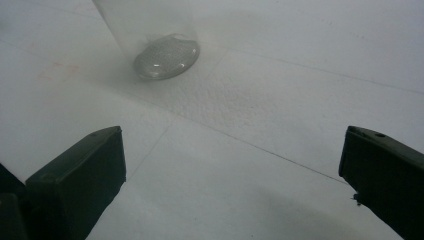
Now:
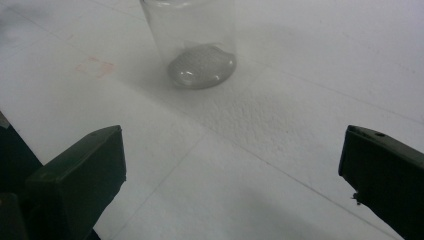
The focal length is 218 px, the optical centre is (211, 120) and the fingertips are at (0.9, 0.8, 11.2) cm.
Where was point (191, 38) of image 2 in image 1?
[152, 31]
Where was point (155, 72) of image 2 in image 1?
[121, 69]
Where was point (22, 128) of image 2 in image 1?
out of view
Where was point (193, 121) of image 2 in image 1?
[161, 110]
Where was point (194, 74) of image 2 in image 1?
[159, 65]
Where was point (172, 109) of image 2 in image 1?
[140, 101]
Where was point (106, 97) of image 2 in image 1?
[73, 99]
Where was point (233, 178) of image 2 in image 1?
[204, 157]
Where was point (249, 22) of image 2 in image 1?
[209, 10]
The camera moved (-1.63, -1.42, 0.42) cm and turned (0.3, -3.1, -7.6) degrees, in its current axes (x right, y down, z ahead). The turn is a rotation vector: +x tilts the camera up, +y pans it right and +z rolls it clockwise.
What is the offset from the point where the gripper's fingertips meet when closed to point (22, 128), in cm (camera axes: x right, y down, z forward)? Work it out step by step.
Match in image 1: out of view, so can't triangulate
Depth ≈ 21.2 cm
Right of the camera ≈ -18.6 cm
Down from the camera ≈ 0.8 cm
From the fingertips = (right, down, depth) - fingertips = (-18.6, 0.8, 21.2) - (0.9, 0.8, 11.2) = (-19.5, 0.0, 10.0) cm
Would the fingertips close on that exact spot? no
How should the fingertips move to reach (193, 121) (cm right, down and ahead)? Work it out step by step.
Match in image 1: (161, 110)
Lens distortion: small
Without the rotation = (161, 110) rotated by (-0.3, 3.1, 7.6) degrees = (175, 106)
Parallax in x = 175 - 193 = -18 px
Pixels from centre = 175 - 211 = -36 px
Depth = (focal length * move right - pixels from centre * move ahead) / parallax = (218 * (-1.63) - (-36) * 0.42) / (-18) = (-355.34 - (-15.12)) / (-18) = -340.22 / (-18) = 18.9 cm
Right of the camera = (x - centre x) * depth / focal length = (193 - 211) * 18.9 / 218 = -1.6 cm
Down from the camera = (y - centre y) * depth / focal length = (121 - 120) * 18.9 / 218 = 0.1 cm
From the fingertips = (right, down, depth) - fingertips = (-1.6, 0.1, 18.9) - (0.9, 0.8, 11.2) = (-2.5, -0.7, 7.7) cm
Would the fingertips close on that exact spot? no
